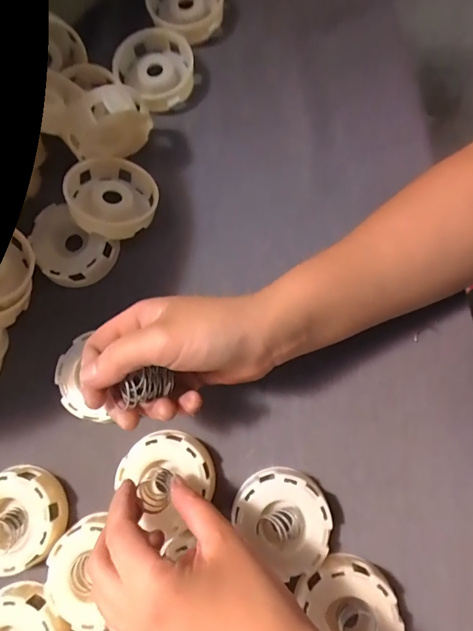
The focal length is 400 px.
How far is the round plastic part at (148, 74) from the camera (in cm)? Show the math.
Opposite edges: (153, 27), (153, 112)
Real span ≈ 7.5 cm
Span in pixels = 112 − 27 = 85 px
Depth = focal length × real span / span in pixels = 400 × 7.5 / 85 = 35.3 cm
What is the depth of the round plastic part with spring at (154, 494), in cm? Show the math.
Opposite edges: (208, 450), (139, 523)
Real span ≈ 7.0 cm
Span in pixels = √((208 − 139)² + (523 − 450)²) = 100 px
Depth = focal length × real span / span in pixels = 400 × 7.0 / 100 = 28.0 cm
